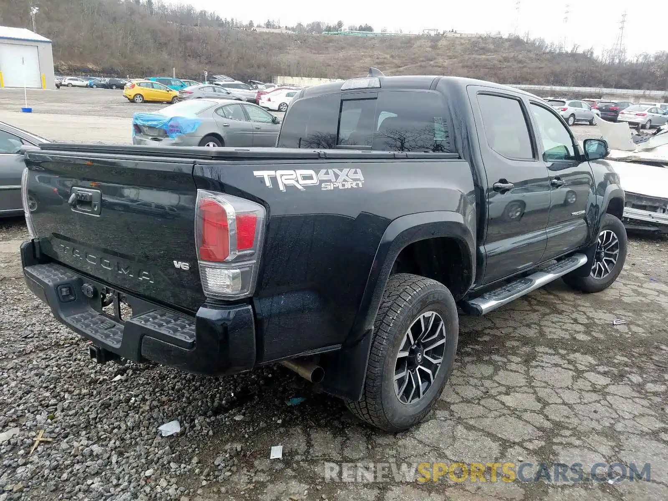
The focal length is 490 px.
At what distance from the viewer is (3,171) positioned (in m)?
6.21

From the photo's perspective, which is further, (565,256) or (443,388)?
(565,256)

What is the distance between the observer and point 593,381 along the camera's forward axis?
3422mm

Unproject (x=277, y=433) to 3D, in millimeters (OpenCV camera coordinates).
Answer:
(-312, 1001, 2697)

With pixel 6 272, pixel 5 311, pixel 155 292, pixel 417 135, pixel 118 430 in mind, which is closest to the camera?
pixel 155 292

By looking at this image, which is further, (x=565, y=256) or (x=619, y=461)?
(x=565, y=256)

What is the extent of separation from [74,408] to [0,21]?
9098cm

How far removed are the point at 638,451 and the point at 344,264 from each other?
1.97m

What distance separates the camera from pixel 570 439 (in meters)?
2.76

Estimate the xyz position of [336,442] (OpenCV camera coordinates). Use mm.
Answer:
(12, 1036, 2658)

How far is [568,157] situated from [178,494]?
3831 millimetres

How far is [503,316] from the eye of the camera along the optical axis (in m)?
4.55

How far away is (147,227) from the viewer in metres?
2.16

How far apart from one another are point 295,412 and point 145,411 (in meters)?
0.87

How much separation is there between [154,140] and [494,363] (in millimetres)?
9212

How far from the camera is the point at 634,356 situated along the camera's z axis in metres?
3.83

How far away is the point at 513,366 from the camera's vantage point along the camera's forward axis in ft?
11.8

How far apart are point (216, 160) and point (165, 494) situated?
1525 mm

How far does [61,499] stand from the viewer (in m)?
2.20

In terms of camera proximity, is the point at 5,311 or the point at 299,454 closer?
the point at 299,454

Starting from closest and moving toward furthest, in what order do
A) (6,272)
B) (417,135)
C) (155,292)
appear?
(155,292)
(417,135)
(6,272)

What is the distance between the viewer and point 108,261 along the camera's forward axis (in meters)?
2.43

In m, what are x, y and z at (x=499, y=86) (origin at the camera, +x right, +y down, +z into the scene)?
(1.22, -1.20, 3.61)
